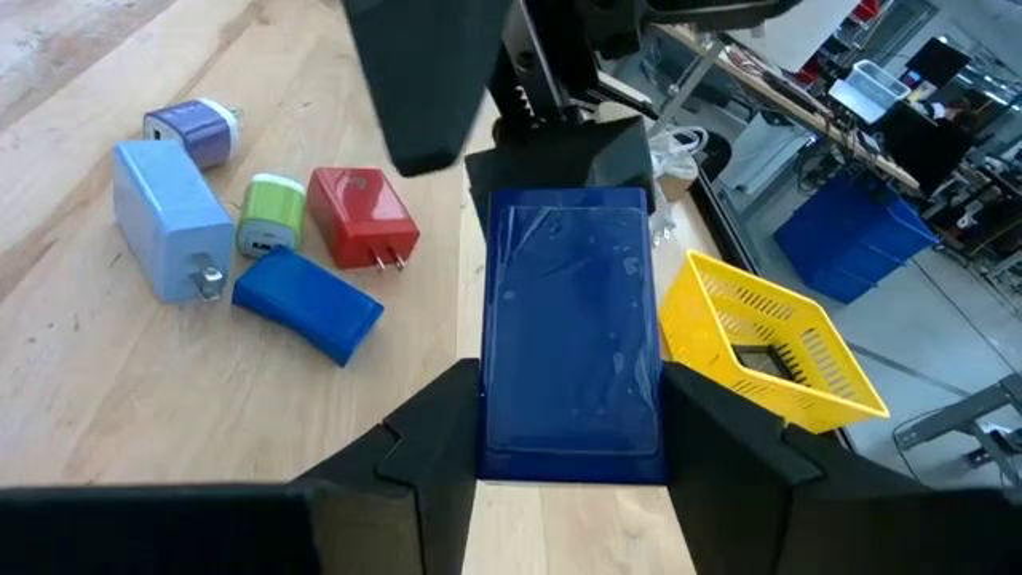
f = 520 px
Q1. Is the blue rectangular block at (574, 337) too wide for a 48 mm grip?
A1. No.

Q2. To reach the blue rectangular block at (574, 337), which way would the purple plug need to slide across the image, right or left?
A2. Right.

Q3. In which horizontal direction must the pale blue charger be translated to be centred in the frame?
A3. Right.

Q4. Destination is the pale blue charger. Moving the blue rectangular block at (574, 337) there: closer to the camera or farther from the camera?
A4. Farther.

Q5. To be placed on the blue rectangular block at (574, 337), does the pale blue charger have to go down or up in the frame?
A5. Down.

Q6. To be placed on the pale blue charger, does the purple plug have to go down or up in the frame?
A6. Down.

